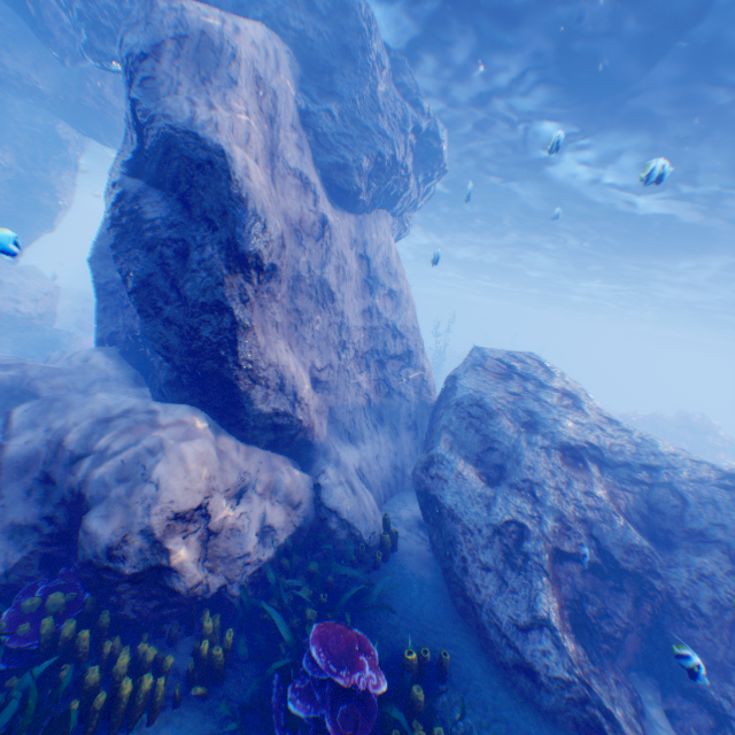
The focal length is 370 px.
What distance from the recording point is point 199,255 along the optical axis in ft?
17.4

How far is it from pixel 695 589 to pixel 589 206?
15856mm

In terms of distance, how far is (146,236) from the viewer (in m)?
5.67

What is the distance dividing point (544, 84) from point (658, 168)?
17.7 ft

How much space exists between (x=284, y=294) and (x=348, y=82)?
5894 mm

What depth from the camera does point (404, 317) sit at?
10797mm

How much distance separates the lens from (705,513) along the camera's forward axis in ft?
22.4

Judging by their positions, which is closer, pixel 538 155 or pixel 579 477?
pixel 579 477

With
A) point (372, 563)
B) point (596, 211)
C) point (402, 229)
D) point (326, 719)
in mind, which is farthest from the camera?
point (596, 211)

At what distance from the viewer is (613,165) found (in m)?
13.0

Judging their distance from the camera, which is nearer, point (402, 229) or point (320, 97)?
point (320, 97)

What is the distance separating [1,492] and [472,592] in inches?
264

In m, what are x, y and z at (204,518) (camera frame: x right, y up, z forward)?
(-2.25, -2.09, 5.09)

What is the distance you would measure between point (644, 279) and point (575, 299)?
44.9ft

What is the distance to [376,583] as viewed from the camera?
19.1 feet

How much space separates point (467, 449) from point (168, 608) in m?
5.66

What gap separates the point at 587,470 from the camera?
24.8 ft

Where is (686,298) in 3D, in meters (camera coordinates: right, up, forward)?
(23.96, 5.22, 27.62)

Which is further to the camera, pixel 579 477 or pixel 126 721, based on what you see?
pixel 579 477

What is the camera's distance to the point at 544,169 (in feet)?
47.2

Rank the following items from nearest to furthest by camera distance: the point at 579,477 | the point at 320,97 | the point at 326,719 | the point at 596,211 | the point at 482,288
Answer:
the point at 326,719, the point at 579,477, the point at 320,97, the point at 596,211, the point at 482,288

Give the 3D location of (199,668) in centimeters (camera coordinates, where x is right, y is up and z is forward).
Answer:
(-217, -390, 475)

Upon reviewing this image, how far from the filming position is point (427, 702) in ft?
14.0
